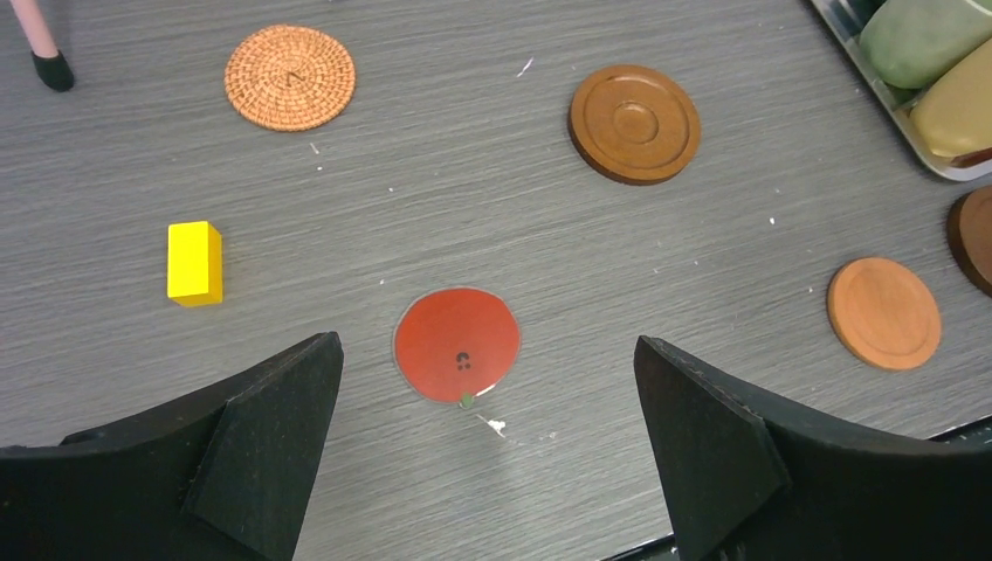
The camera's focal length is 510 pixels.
Distance from the claw tips to the smiley coaster at <456, 339> is estimated at 20.4 cm.
Distance from the claw tips to the small yellow block at <194, 285> is estimated at 25.4 cm.
Distance from the claw tips to the orange-tan coaster at <883, 310> is estimated at 39.0 cm.
Distance from the claw tips to the wicker coaster at <290, 64> is estimated at 35.1 cm.
